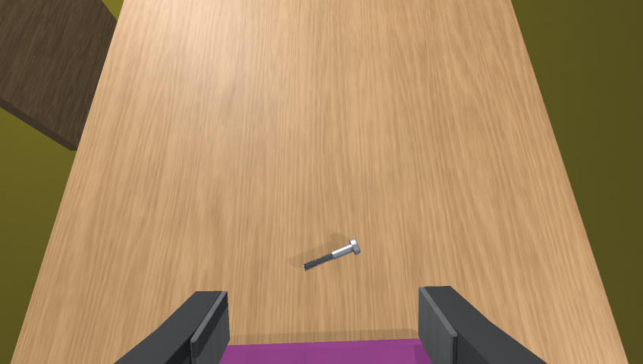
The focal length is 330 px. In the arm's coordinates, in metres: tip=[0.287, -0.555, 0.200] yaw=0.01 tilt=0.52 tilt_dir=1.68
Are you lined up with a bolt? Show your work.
Bolt: pixel (334, 254)
Spot straight below the gripper: (337, 317)
Gap right in the picture: about 0.001 m
Gap up in the picture: about 0.055 m
Picture right, in the arm's axes = (cos(yaw), sin(yaw)) = (cos(0.01), sin(0.01)) = (1.000, 0.010)
Picture up, in the arm's axes = (-sin(yaw), cos(yaw)) = (-0.010, 1.000)
Move = gap right * picture right + gap up * picture up = 0.001 * (1.000, 0.010) + 0.055 * (-0.010, 1.000) = (0.000, 0.055) m
Target = tip + move = (0.287, -0.555) + (0.000, 0.055) = (0.287, -0.500) m
Distance to move = sqrt(0.000^2 + 0.055^2) = 0.055 m
Lined up (within 0.02 m)? 0.055 >= 0.02, so no
